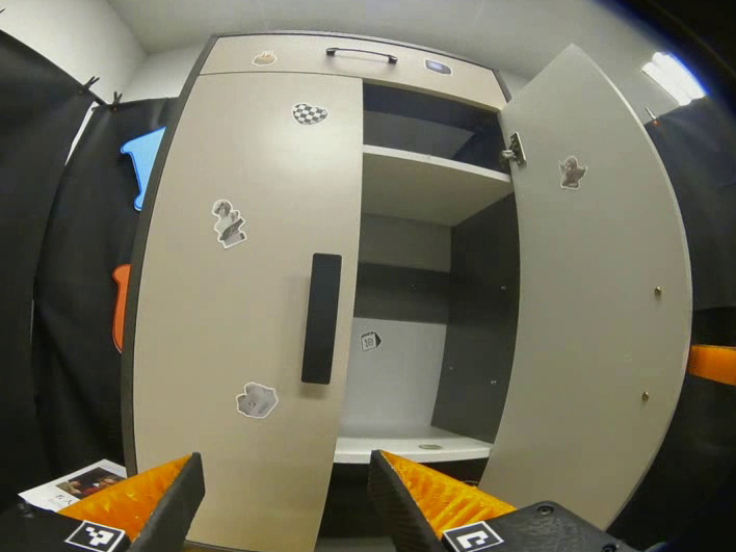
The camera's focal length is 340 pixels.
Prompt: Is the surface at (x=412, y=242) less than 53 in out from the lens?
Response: yes

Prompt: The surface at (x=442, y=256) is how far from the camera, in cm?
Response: about 71.1 cm

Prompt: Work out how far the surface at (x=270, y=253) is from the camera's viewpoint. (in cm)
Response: about 35.3 cm

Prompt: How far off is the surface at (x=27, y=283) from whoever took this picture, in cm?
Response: about 50.9 cm

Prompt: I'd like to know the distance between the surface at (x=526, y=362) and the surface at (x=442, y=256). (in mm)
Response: about 365 mm

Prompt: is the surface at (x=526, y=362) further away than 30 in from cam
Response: no

